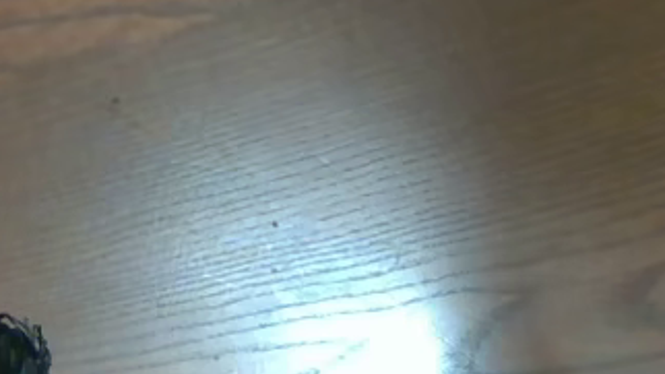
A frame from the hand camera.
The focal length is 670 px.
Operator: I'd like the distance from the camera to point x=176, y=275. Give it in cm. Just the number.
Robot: 35.1
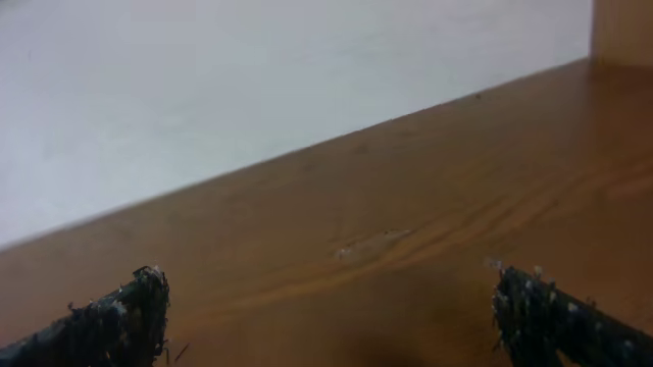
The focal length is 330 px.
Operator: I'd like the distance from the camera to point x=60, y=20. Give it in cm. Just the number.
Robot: 48.6
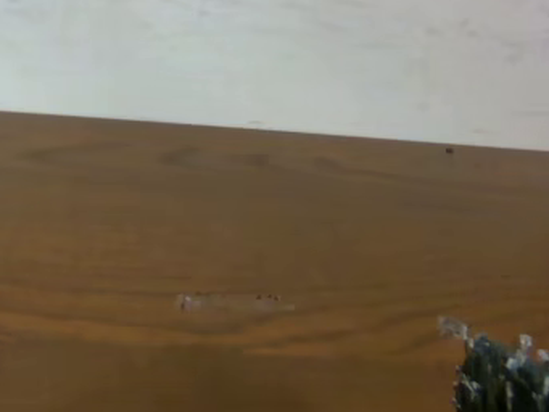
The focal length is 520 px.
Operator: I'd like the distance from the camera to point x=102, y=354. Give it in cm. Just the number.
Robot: 30.1
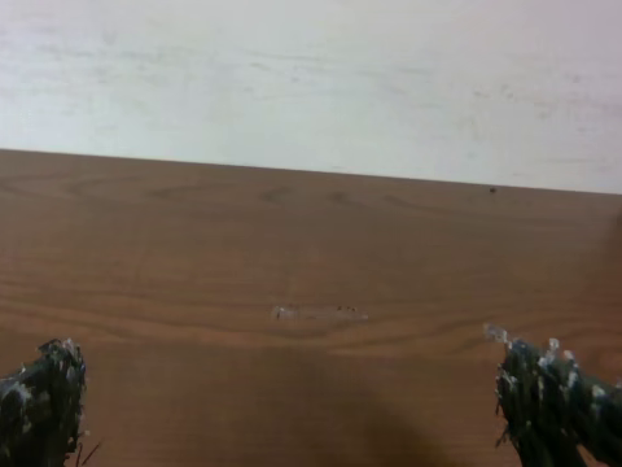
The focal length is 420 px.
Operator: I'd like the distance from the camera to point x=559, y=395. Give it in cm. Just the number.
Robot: 7.6
